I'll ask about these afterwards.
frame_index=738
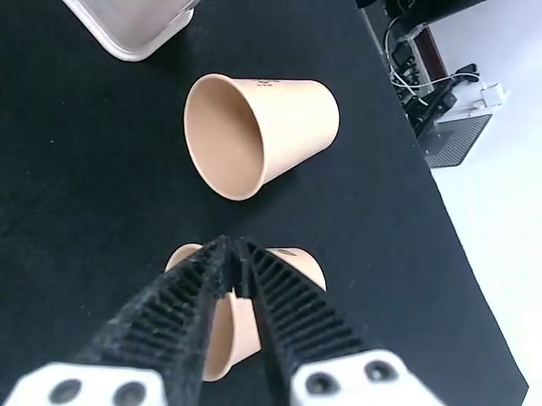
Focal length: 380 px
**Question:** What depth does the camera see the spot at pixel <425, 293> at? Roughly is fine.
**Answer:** 375 millimeters

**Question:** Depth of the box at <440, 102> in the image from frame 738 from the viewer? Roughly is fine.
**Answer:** 1091 millimeters

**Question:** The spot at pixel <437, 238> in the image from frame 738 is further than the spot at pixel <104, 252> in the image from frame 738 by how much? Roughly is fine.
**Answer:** 166 millimeters

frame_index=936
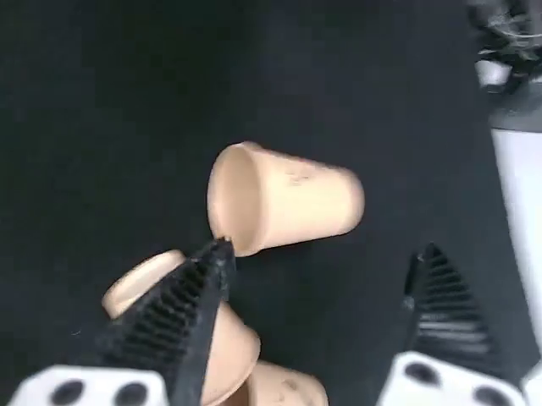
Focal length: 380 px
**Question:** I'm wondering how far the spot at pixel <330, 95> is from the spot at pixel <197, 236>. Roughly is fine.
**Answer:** 149 millimeters

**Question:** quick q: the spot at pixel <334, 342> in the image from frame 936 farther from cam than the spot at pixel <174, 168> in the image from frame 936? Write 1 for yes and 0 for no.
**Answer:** 1

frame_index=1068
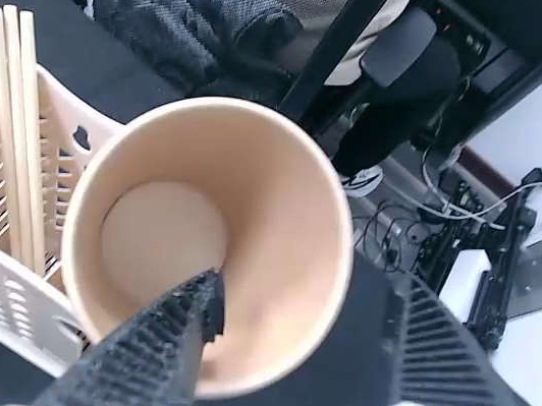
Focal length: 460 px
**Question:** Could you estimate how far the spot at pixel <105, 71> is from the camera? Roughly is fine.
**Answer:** 403 millimeters

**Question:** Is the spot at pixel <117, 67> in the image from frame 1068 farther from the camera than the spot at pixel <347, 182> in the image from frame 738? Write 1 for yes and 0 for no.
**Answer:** 1

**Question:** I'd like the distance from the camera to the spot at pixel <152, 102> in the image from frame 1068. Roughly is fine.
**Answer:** 404 millimeters

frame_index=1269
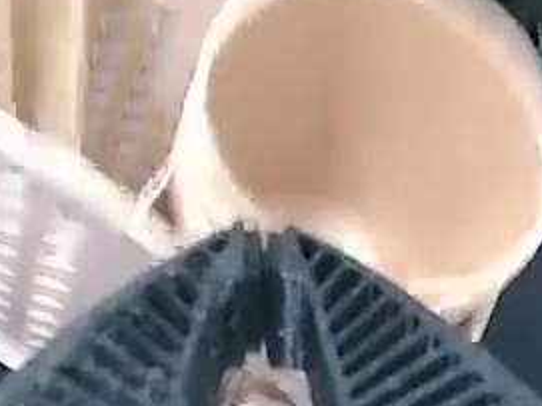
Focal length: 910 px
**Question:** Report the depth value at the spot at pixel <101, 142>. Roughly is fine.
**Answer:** 280 millimeters

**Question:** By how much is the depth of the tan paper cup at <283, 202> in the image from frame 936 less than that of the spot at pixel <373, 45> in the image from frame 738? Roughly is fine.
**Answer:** 120 millimeters

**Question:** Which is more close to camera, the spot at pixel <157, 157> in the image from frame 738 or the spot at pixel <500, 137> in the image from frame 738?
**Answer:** the spot at pixel <157, 157> in the image from frame 738

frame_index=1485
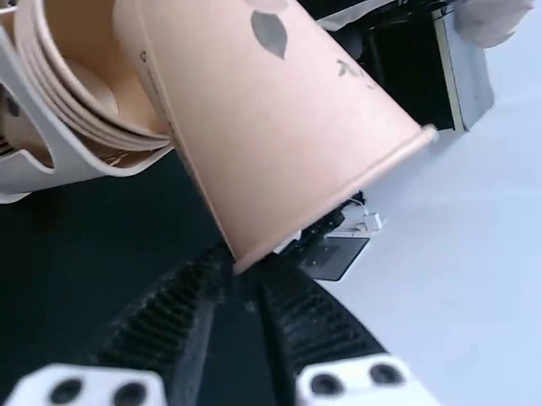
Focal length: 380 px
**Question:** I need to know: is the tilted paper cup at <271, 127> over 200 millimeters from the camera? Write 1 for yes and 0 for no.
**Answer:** 0

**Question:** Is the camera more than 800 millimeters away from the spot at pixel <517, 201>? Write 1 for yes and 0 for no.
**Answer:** 1

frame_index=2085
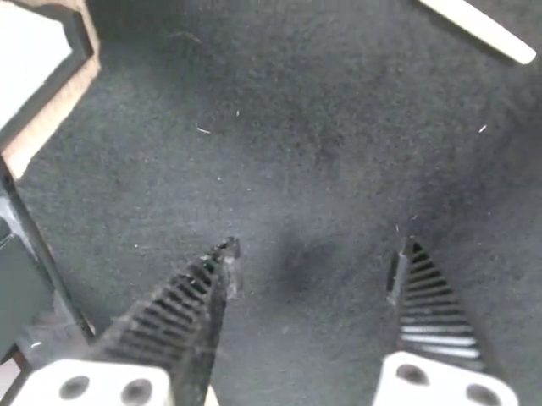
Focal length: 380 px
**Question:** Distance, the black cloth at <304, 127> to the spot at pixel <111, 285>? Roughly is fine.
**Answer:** 114 millimeters

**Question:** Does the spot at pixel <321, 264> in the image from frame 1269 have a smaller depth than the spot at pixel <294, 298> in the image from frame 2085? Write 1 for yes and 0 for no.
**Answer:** 1

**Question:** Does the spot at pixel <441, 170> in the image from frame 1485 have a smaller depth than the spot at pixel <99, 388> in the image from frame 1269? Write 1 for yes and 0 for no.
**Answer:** 0

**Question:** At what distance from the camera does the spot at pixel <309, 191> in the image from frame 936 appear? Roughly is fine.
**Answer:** 245 millimeters

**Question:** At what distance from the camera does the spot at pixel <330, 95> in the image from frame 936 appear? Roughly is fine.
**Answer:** 300 millimeters

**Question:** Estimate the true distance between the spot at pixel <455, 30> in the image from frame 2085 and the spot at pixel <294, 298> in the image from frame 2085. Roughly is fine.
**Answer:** 123 millimeters

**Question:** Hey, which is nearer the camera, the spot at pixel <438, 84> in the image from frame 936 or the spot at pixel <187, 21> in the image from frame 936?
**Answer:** the spot at pixel <187, 21> in the image from frame 936

